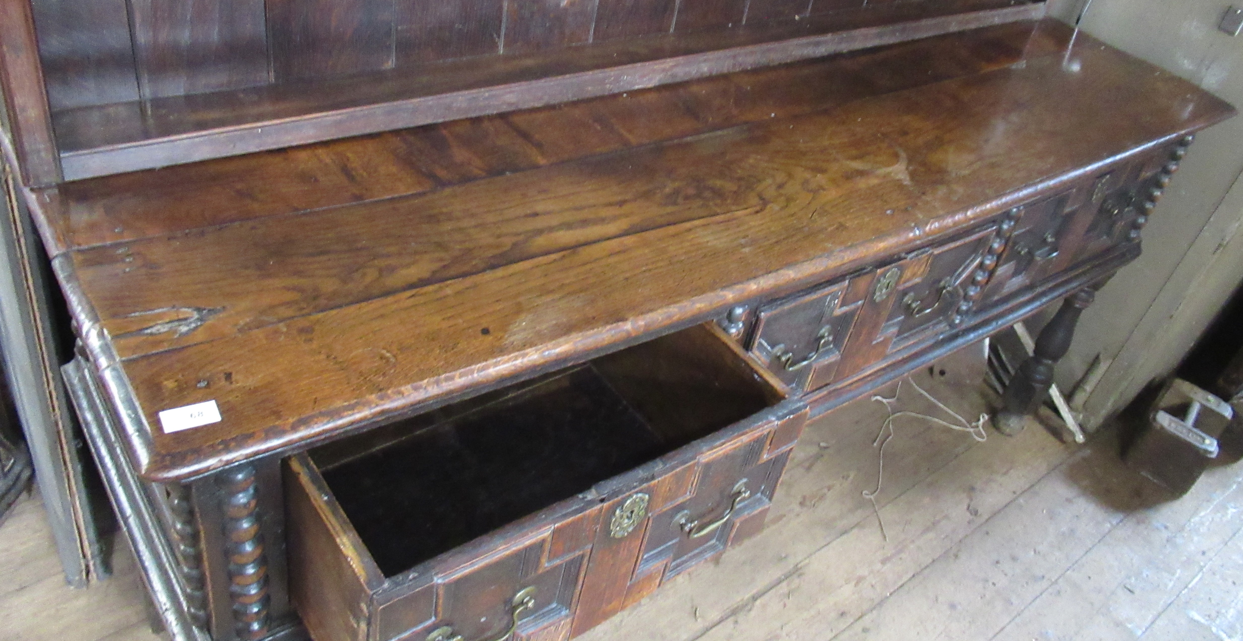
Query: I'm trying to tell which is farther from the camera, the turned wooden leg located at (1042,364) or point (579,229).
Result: the turned wooden leg located at (1042,364)
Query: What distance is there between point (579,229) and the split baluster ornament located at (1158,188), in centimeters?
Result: 128 centimeters
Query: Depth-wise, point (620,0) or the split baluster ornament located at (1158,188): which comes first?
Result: point (620,0)
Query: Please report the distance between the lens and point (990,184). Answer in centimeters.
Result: 203 centimeters
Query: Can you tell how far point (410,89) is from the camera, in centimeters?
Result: 185 centimeters
